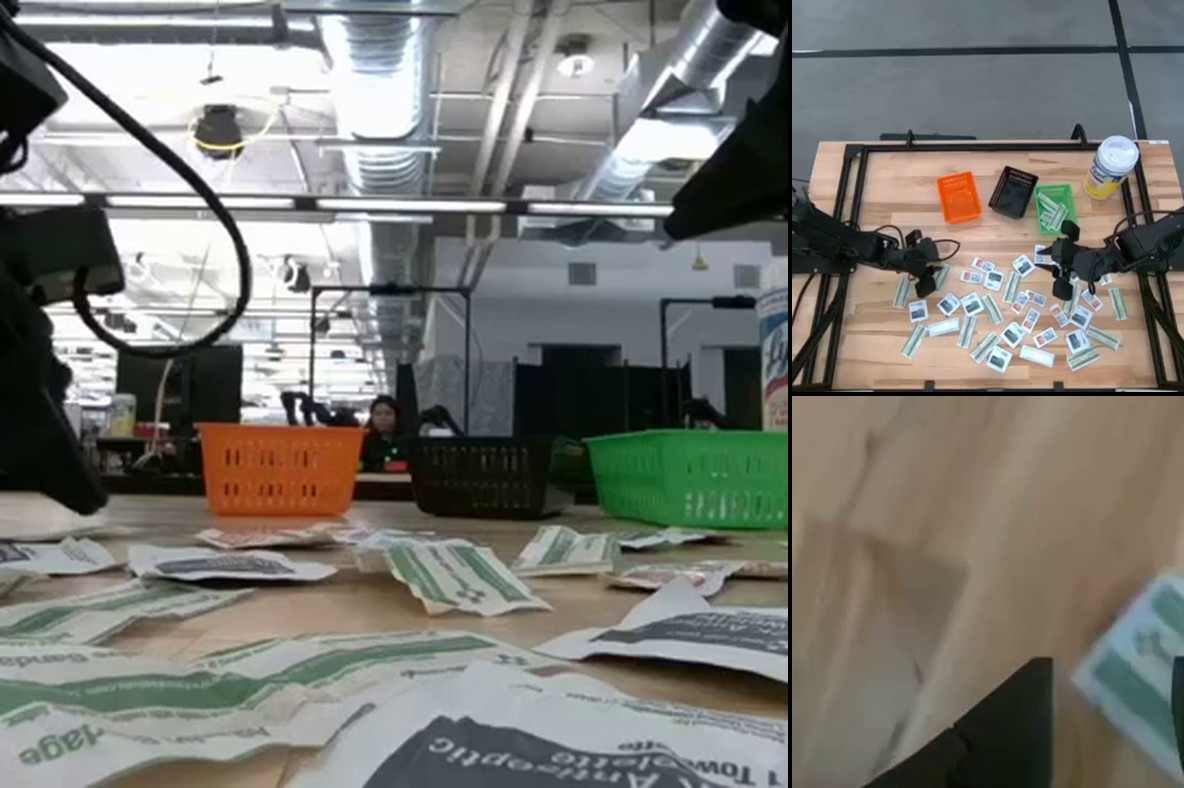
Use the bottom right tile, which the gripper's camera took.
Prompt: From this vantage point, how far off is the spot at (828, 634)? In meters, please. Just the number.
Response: 0.125

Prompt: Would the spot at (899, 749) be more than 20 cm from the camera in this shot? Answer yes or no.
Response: No.

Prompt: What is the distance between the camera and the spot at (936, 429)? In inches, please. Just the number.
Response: 5.5

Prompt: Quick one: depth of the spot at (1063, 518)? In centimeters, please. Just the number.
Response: 13.0

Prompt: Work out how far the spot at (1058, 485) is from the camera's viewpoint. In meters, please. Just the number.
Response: 0.133

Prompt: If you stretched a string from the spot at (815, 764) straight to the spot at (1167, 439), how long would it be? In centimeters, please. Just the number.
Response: 11.0

